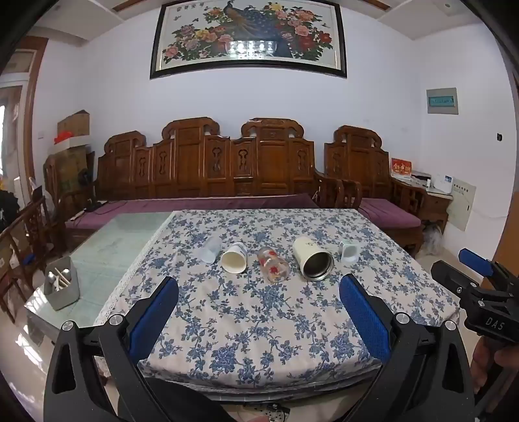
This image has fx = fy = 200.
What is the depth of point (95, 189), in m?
1.524
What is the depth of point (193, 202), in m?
1.475
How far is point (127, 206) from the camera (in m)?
1.388
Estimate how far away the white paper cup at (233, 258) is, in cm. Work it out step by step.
True size ≈ 7.4 cm
Edges: (220, 258), (247, 258)
Apparent size = 247 − 220 = 27 px
Distance = focal length × true size / apparent size = 200 × 7.4 / 27 = 54.8 cm
